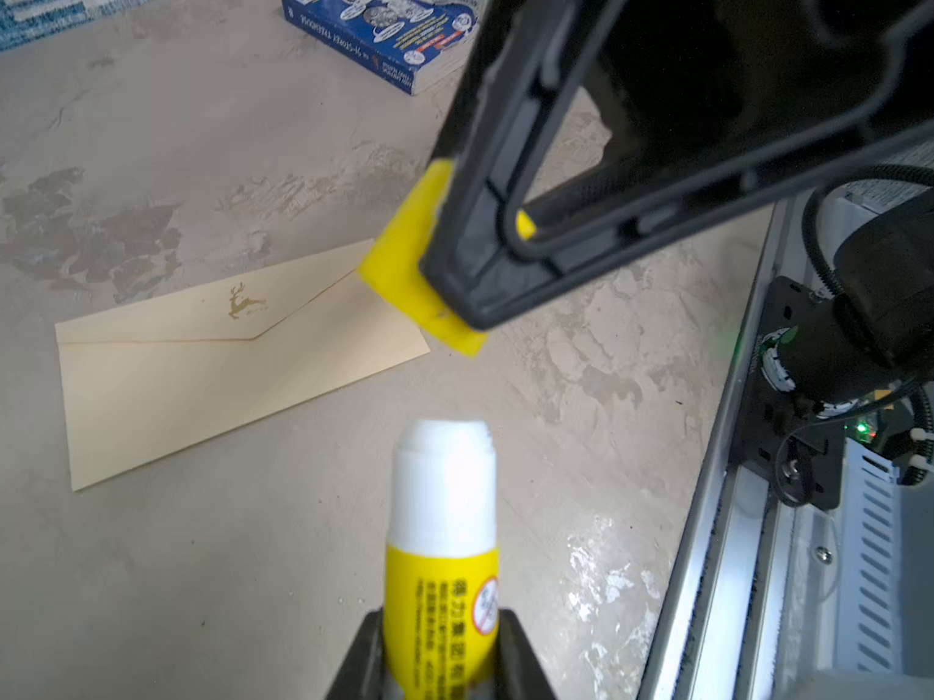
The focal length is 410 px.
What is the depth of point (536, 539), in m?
0.246
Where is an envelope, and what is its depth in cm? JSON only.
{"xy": [185, 364], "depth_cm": 26.7}
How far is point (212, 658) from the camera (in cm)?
19.9
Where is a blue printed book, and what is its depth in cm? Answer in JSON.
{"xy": [409, 39], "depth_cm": 45.5}
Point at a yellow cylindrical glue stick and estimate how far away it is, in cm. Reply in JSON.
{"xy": [441, 611], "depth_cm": 7.7}
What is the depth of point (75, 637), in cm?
19.5
